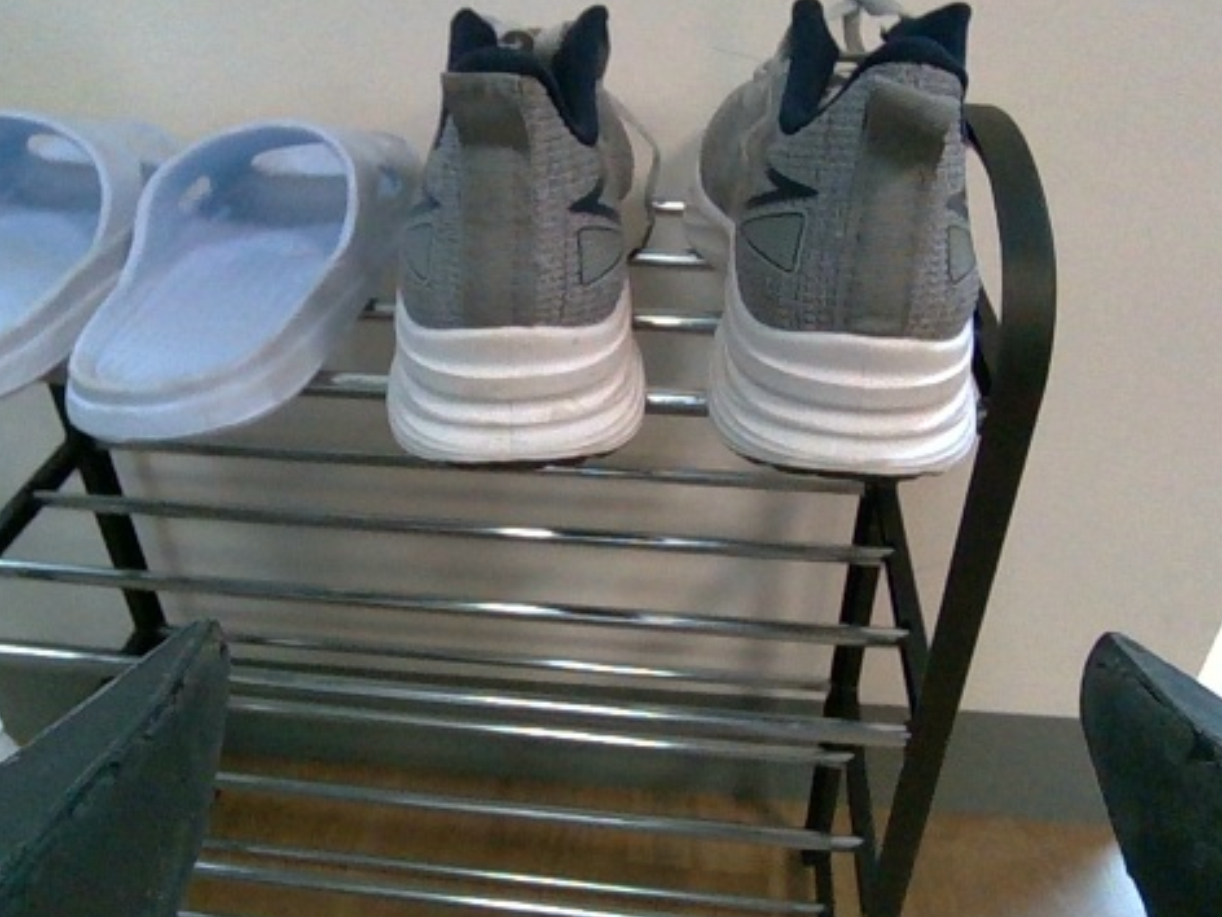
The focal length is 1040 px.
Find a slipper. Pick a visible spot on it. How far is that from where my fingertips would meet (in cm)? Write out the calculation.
Where the fingertips would meet: pixel (653, 659), depth ≈ 10.0 cm
Slipper: pixel (257, 192), depth ≈ 41.2 cm
Ahead = object depth - fingertip depth = 41.2 - 10.0 = 31.2 cm
Right of the fingertips ≈ -13.4 cm
Down from the fingertips ≈ -11.6 cm
Distance = sqrt(ahead^2 + right^2 + down^2) = sqrt(31.2^2 + (-13.4)^2 + (-11.6)^2) = 35.9 cm
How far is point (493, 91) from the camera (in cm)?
28.0
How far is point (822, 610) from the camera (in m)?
0.700
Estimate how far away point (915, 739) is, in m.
0.401
